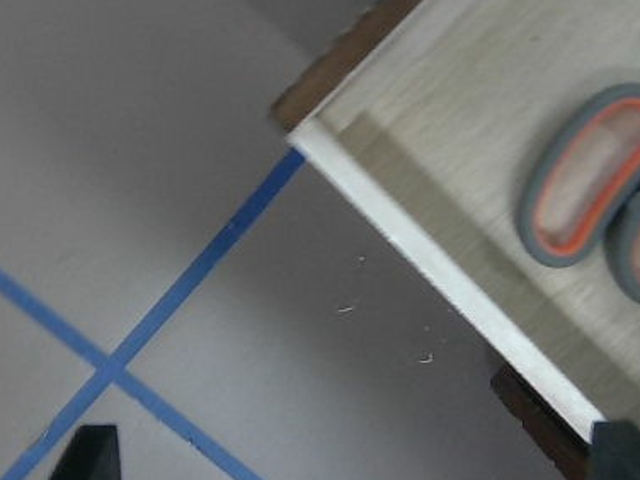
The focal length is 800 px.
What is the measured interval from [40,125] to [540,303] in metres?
0.24

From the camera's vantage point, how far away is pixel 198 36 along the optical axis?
0.37m

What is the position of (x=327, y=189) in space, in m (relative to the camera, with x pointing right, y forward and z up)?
(0.004, 0.387, 0.025)

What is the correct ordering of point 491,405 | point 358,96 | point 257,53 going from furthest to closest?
point 491,405
point 257,53
point 358,96

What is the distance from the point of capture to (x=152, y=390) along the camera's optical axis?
398 mm

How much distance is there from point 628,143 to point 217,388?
0.22m

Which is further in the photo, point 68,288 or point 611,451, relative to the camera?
point 68,288

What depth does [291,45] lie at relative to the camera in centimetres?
37.1

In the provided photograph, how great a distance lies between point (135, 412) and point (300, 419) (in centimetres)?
8.3

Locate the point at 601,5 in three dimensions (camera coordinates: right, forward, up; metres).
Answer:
(0.110, 0.311, 0.092)

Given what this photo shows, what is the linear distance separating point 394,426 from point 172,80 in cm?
20.4

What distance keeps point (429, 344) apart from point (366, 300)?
4.0cm

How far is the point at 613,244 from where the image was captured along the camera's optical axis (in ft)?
1.06

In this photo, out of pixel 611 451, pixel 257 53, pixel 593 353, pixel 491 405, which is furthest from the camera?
pixel 491 405

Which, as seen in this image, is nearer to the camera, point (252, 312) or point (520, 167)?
point (520, 167)

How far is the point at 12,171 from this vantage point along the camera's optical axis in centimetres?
37.1

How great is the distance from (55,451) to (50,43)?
0.661 feet

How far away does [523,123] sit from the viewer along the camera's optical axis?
0.32 m

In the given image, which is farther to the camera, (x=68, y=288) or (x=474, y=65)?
(x=68, y=288)

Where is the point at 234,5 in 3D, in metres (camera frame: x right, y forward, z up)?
(-0.040, 0.365, 0.109)

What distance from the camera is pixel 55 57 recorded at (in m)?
0.36

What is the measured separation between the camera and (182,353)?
0.40 metres

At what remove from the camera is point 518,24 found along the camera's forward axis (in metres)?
0.31
